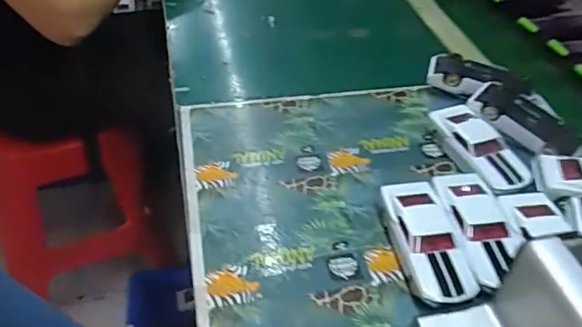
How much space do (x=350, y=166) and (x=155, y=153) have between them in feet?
1.759

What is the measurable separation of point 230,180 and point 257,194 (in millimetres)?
34

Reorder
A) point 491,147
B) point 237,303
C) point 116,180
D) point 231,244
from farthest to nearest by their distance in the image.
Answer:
point 116,180 → point 491,147 → point 231,244 → point 237,303

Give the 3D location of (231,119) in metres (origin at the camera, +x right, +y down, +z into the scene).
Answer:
(-0.073, -0.054, 0.654)

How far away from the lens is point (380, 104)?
67.2 cm

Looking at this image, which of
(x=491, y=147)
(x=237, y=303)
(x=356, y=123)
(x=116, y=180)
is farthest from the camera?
(x=116, y=180)

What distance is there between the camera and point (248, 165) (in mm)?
581

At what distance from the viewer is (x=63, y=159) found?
40.29 inches

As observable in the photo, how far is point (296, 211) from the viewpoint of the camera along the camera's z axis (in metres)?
0.531

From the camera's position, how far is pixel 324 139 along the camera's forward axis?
61.9cm

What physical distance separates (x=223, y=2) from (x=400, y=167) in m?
0.698

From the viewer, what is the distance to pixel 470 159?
56.9cm

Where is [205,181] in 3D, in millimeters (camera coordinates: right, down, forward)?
(-89, 19, 558)

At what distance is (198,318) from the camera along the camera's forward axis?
1.440 ft

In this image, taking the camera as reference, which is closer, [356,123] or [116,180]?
[356,123]

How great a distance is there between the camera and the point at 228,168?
576 mm

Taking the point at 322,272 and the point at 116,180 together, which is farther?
the point at 116,180

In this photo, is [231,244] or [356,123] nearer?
[231,244]

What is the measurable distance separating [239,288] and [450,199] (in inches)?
8.39

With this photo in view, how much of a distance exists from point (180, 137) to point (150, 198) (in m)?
0.517

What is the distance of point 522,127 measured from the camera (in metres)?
0.591

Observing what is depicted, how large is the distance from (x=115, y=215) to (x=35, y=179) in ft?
1.627

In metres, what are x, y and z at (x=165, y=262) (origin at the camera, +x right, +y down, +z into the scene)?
(-0.276, 0.219, 1.174)
